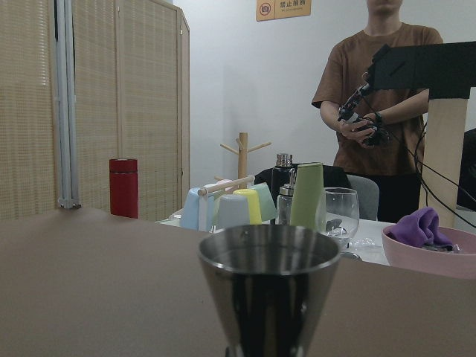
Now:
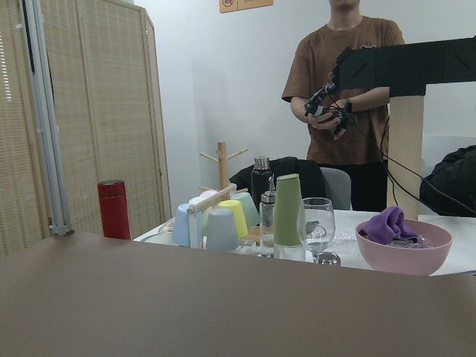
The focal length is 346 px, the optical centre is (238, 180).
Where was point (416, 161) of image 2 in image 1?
[454, 169]
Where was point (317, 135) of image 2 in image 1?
[345, 144]
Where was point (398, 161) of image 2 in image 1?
[434, 168]
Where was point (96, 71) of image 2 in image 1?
[127, 63]
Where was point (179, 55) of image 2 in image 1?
[212, 60]
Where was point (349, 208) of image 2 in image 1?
[375, 219]
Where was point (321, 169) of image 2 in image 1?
[348, 176]
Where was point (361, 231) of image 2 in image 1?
[388, 233]
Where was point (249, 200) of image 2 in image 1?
[267, 192]
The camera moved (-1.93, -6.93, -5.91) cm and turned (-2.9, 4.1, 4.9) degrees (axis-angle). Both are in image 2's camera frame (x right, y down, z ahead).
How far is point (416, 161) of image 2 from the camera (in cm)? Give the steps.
Match in image 1: (454, 169)
Lens distortion: small
Corrected for the turn = (454, 169) rotated by (2.9, -4.1, -4.9) degrees = (419, 136)
Shift in y = 136 - 161 = -25 px
Pixels from centre = 136 - 180 = -44 px
Depth = (focal length * move down - pixels from centre * move ahead) / shift = (346 * (-6.93) - (-44) * (-5.91)) / (-25) = (-2397.78 - 260.04) / (-25) = -2657.82 / (-25) = 106.3 cm
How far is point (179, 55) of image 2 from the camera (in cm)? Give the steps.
Match in image 1: (212, 60)
Lens distortion: small
Corrected for the turn = (212, 60) rotated by (2.9, -4.1, -4.9) degrees = (175, 43)
Shift in y = 43 - 55 = -12 px
Pixels from centre = 43 - 180 = -137 px
Depth = (focal length * move down - pixels from centre * move ahead) / shift = (346 * (-6.93) - (-137) * (-5.91)) / (-12) = (-2397.78 - 809.67) / (-12) = -3207.45 / (-12) = 267.3 cm
